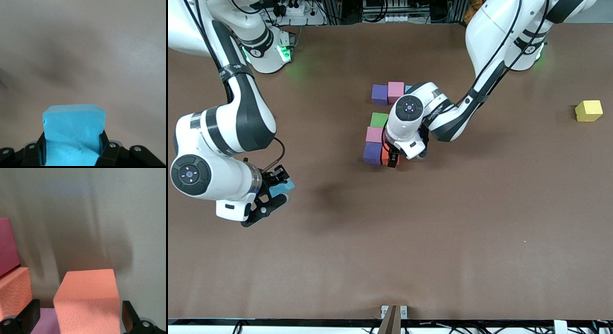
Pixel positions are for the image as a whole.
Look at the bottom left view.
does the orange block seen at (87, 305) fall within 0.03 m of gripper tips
No.
